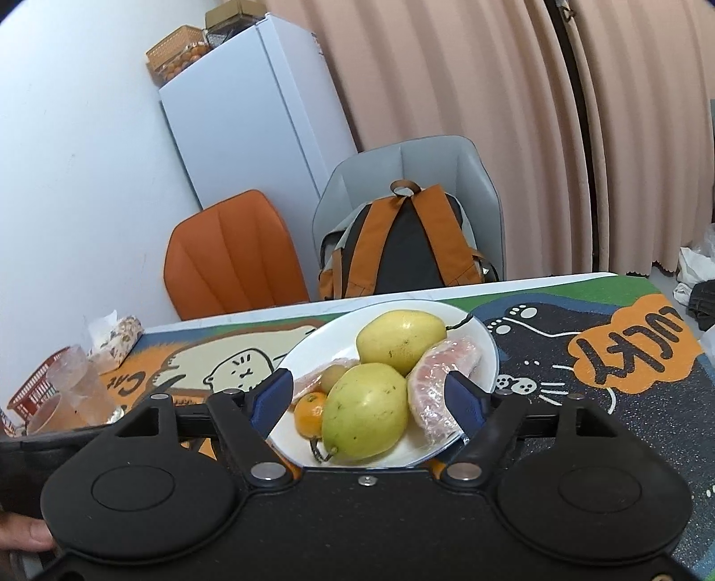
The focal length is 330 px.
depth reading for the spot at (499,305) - 36.0 cm
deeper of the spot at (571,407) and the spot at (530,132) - the spot at (530,132)
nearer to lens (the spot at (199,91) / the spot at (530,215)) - the spot at (199,91)
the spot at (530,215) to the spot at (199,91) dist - 140.3 cm
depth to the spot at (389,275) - 64.7 cm
